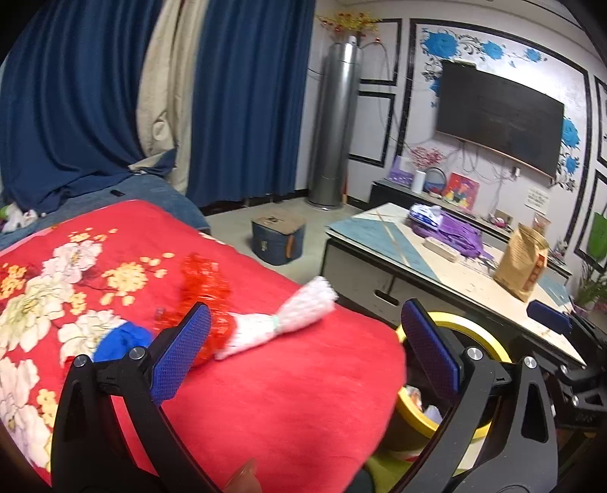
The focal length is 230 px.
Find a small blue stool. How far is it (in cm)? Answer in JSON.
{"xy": [279, 238], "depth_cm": 131.5}
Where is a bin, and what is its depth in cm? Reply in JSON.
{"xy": [455, 322], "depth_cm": 37.1}
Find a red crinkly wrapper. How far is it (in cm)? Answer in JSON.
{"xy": [205, 280], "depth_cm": 23.0}
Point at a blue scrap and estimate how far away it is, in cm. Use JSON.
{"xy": [117, 341], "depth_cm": 14.6}
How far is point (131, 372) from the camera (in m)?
0.050
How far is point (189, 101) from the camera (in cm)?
132.9
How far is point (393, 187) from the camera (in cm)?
184.6
